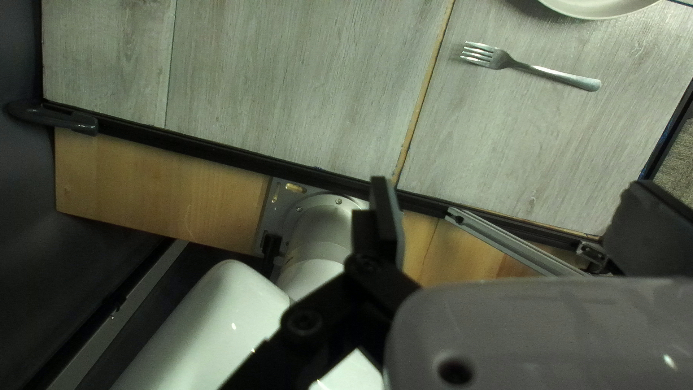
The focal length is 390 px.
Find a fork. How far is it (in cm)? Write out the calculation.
Location: (482, 54)
Opposite edges: (463, 49), (599, 87)
Span in the image = √((599 − 463)² + (87 − 49)²) = 141 px
True span ≈ 17.4 cm
Depth = focal length × true span / span in the image = 390 × 17.4 / 141 = 48.1 cm
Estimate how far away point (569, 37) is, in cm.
45.6
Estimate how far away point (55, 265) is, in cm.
54.9
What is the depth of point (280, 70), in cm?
47.8
